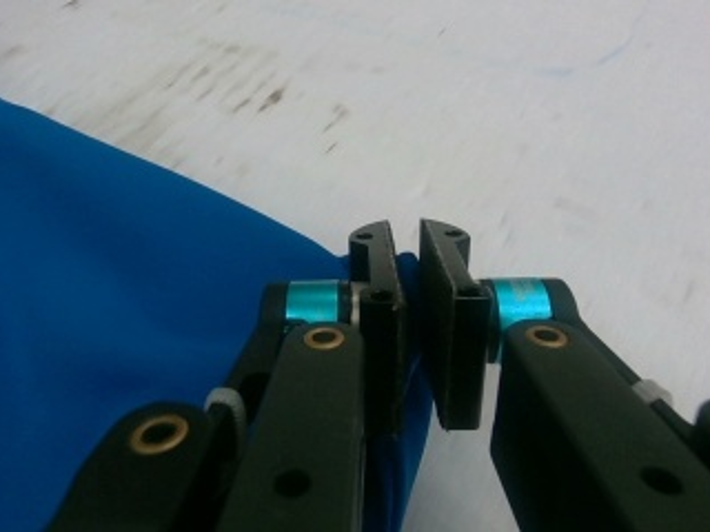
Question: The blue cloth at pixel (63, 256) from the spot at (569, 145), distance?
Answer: Around 7 inches.

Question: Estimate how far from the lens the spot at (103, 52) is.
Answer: Around 10 inches.

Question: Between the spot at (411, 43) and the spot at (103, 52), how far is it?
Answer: Around 6 inches.

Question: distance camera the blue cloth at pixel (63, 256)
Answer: Around 7 inches.

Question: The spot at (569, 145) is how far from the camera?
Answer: Around 7 inches.

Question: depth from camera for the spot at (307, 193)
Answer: Around 7 inches.

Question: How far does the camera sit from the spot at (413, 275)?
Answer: Around 4 inches.

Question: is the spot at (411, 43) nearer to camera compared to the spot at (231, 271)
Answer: No.

